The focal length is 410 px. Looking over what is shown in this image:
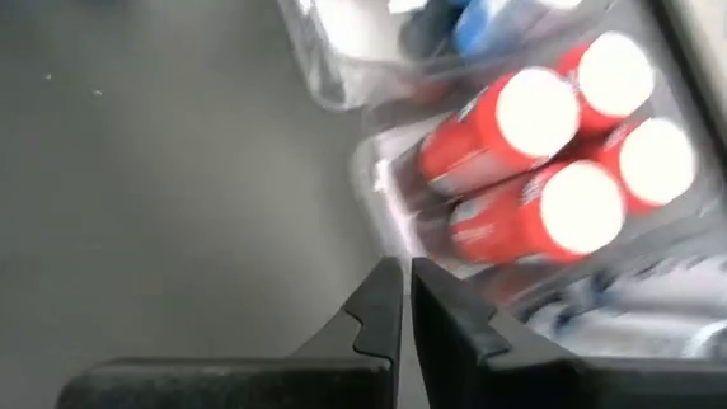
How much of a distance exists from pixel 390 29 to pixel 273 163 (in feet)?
0.570

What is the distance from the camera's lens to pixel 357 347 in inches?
2.42

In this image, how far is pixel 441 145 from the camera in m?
0.318

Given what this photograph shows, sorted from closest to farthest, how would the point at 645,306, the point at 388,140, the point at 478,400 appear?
the point at 478,400
the point at 645,306
the point at 388,140

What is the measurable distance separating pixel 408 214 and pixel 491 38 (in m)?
0.166

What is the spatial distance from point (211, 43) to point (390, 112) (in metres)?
0.165

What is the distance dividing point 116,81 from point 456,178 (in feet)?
0.919

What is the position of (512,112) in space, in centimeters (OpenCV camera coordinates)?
(9.4, -5.8, 25.8)

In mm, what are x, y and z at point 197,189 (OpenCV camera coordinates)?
(-131, -12, 326)

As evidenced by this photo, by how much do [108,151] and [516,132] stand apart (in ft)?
0.976

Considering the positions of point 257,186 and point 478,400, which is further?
point 257,186

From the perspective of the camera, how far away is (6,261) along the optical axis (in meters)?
0.288

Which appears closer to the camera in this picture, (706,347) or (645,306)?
(706,347)

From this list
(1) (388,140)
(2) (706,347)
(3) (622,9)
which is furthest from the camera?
(3) (622,9)

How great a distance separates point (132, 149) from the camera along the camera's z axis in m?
0.320

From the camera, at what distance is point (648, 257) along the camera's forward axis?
1.370 ft

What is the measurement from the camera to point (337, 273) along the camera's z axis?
34.1 cm

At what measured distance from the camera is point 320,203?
13.70 inches

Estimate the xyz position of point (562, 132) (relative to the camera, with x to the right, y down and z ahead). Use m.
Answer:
(0.126, -0.046, 0.259)

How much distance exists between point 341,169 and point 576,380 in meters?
0.324

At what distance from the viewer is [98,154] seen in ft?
1.030

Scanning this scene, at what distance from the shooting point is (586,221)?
25.2 centimetres

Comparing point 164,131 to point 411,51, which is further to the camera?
point 411,51
